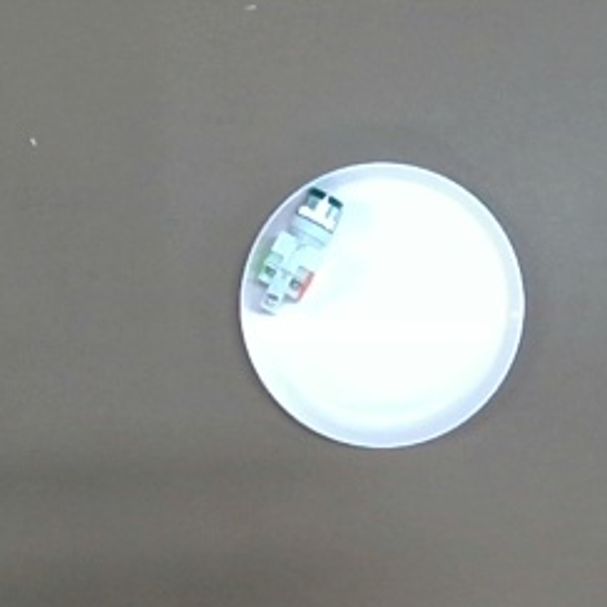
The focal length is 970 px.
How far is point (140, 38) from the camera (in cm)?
62.5
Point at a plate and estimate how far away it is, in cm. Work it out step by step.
Pixel: (396, 342)
Edge pixels: (381, 162), (381, 446)
Apparent size = 446 - 162 = 284 px
Physical size ~ 18.6 cm
Distance = focal length * physical size / apparent size = 970 * 18.6 / 284 = 63.5 cm
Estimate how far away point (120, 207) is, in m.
0.635
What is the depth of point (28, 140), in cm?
63.0
